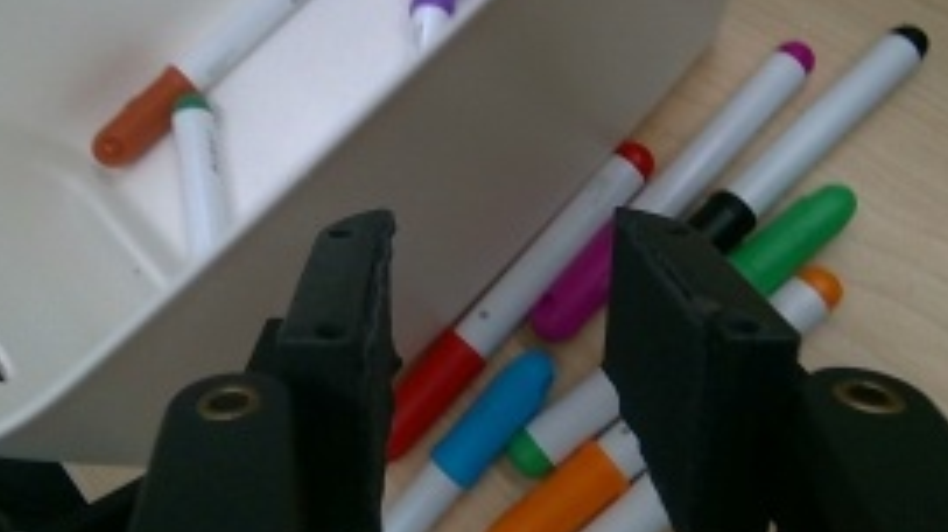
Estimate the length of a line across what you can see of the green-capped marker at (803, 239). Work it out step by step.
Actual span ≈ 1.7 cm
Edges: (780, 213), (817, 255)
Apparent span = √((817 - 780)² + (255 - 213)²) = 56 px
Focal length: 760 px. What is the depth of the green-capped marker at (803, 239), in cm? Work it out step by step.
Depth = focal length · actual span / apparent span = 760 · 1.7 / 56 = 23.1 cm
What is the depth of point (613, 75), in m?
0.205
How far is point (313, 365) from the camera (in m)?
0.072
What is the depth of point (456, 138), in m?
0.156
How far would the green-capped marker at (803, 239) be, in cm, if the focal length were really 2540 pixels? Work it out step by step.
Depth = focal length · actual span / apparent span = 2540 · 1.7 / 56 = 77.1 cm
